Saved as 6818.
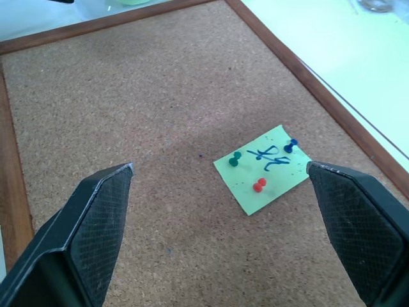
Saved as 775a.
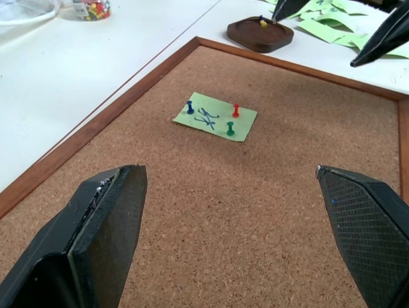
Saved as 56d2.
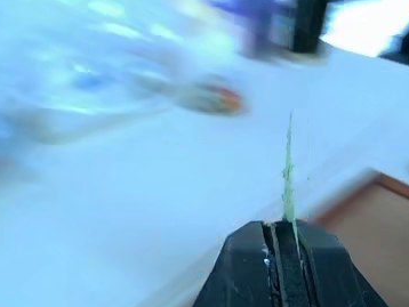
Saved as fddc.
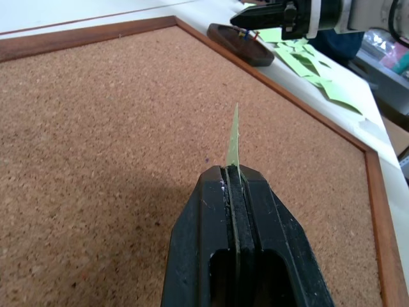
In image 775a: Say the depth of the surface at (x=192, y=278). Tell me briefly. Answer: 16.3 centimetres or so.
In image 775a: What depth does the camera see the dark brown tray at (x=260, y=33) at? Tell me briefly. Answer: Estimated at 41.7 centimetres.
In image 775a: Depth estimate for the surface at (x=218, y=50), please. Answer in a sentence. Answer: I'd estimate 37.3 centimetres.
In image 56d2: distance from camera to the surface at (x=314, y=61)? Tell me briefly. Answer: 74.7 centimetres or so.
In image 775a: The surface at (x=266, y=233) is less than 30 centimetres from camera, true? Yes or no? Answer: Yes.
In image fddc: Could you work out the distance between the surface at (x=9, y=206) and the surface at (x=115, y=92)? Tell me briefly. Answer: Just about 9.6 centimetres.
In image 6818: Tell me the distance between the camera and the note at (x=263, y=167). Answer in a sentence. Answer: It's about 20.5 centimetres away.
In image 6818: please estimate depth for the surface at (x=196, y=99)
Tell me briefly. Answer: 23.8 centimetres from the camera.
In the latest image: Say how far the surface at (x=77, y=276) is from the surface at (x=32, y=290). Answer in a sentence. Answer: They're about 1.4 centimetres apart.
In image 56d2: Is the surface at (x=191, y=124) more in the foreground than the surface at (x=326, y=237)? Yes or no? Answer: No.
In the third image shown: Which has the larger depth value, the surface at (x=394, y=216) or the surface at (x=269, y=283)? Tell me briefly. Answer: Looks like the surface at (x=394, y=216).
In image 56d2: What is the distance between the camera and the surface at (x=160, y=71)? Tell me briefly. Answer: Estimated at 50.5 centimetres.
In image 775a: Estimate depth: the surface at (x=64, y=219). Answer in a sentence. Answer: It's about 6.2 centimetres away.
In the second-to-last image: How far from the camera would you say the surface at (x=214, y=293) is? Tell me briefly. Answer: Approximately 6.9 centimetres.
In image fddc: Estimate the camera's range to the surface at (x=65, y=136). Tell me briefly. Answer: Close to 12.9 centimetres.
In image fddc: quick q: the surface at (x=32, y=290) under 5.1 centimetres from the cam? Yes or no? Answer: No.
